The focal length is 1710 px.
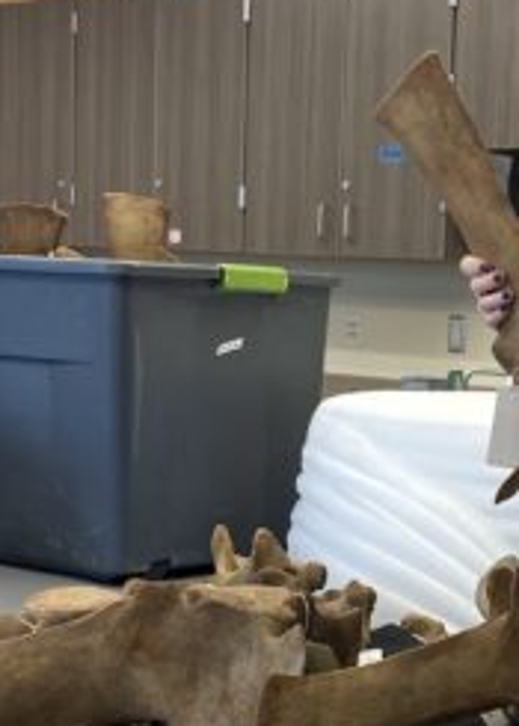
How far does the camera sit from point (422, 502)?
2017mm

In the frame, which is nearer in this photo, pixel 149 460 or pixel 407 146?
pixel 407 146

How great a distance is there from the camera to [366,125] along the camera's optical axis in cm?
482

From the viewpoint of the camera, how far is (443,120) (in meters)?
1.22

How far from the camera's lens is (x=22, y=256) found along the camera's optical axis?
2091 mm

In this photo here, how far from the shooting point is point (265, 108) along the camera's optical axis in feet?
16.5

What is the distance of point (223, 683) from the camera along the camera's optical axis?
1.06 metres

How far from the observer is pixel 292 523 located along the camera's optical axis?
2.13 metres

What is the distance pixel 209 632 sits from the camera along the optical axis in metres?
1.04

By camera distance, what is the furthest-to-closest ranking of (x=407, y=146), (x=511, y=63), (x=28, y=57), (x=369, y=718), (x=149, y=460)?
(x=28, y=57) > (x=511, y=63) > (x=149, y=460) > (x=407, y=146) > (x=369, y=718)

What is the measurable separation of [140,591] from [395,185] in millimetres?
3770

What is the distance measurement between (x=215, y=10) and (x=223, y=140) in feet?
1.22

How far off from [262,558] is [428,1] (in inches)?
142

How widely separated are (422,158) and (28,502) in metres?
0.90

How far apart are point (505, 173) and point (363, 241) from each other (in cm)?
43

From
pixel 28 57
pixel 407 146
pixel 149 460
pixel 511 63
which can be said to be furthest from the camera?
pixel 28 57

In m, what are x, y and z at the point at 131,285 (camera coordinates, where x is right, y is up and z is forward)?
(-0.14, 0.08, 1.94)

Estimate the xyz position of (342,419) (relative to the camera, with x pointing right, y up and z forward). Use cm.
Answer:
(10, -7, 207)

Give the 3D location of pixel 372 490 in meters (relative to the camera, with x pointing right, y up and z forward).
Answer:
(0.13, -0.15, 2.02)

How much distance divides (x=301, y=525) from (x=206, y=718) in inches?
40.5

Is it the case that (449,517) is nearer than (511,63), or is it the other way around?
(449,517)

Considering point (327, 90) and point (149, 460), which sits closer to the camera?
point (149, 460)

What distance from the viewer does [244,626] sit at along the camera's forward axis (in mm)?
1035
